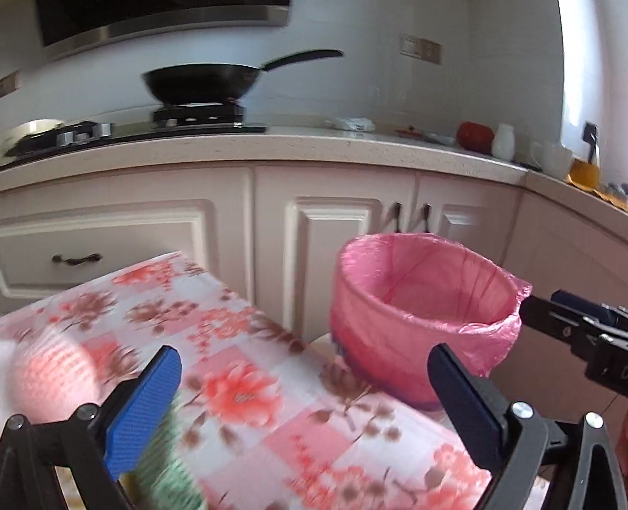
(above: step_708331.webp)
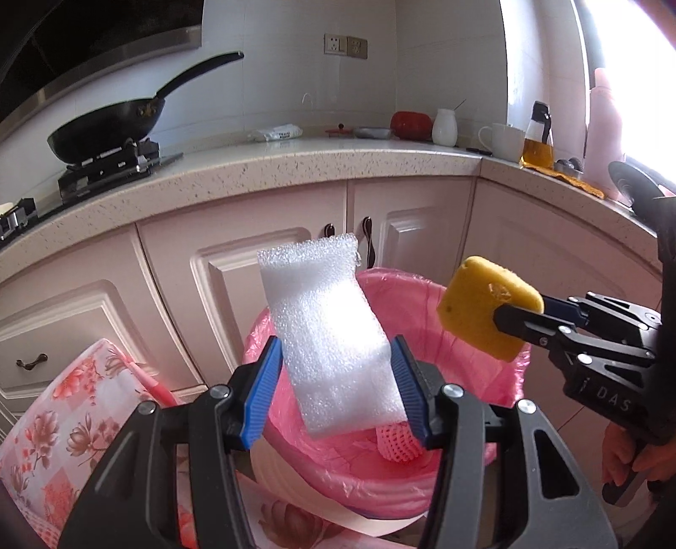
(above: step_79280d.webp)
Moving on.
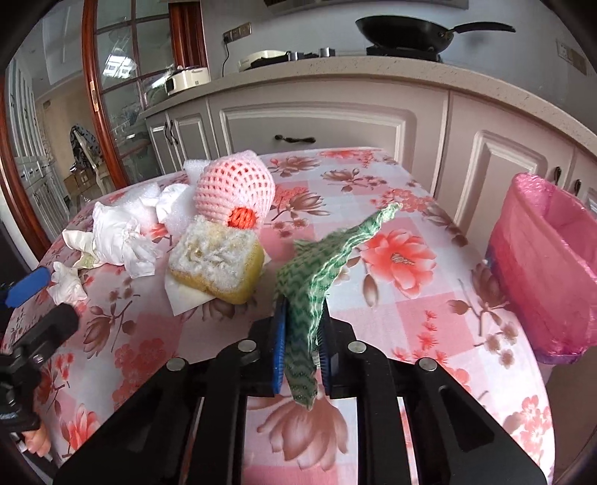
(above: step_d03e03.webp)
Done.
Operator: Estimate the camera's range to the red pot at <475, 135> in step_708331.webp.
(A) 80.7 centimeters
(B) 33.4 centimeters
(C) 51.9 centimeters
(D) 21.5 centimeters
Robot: (A)
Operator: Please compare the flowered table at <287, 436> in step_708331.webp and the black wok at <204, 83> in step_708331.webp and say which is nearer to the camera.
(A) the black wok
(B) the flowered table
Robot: (B)
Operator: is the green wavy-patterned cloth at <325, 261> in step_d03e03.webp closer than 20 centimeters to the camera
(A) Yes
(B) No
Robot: (A)
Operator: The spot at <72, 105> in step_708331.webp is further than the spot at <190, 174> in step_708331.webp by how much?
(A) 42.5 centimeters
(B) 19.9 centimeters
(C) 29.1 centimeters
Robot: (C)
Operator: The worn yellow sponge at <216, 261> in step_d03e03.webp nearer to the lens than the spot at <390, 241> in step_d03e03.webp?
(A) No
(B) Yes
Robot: (B)
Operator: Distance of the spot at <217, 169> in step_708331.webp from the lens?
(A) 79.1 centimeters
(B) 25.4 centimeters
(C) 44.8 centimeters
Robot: (C)
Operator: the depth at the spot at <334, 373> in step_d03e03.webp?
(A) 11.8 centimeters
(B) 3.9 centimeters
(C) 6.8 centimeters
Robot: (C)
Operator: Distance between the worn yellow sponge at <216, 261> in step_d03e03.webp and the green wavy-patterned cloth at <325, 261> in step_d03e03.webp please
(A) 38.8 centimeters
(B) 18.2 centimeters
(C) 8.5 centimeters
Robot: (C)
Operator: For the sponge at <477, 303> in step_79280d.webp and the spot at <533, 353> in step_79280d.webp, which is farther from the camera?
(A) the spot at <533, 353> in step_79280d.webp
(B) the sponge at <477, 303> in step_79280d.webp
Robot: (A)
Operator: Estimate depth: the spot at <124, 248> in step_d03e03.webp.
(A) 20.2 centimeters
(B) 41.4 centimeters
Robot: (A)
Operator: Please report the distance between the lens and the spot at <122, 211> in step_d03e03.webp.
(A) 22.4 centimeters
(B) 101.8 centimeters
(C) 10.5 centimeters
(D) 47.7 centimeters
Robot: (A)
